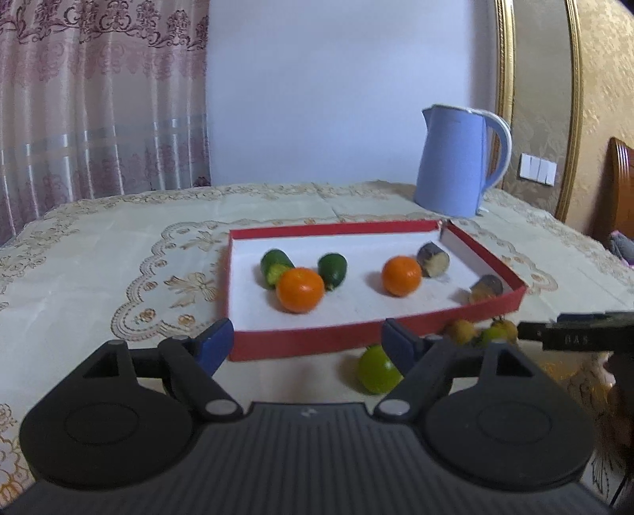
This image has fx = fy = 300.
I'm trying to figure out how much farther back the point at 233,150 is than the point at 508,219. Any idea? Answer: 69.4 centimetres.
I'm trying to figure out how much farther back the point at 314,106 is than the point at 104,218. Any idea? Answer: 63.5 centimetres.
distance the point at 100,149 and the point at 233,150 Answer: 62.6 centimetres.
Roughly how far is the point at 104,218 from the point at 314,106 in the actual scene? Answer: 92.7 centimetres.
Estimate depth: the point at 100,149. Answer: 76.3 centimetres.
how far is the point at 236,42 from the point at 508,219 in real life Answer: 123.6 centimetres.
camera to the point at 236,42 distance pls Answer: 103.1 centimetres.
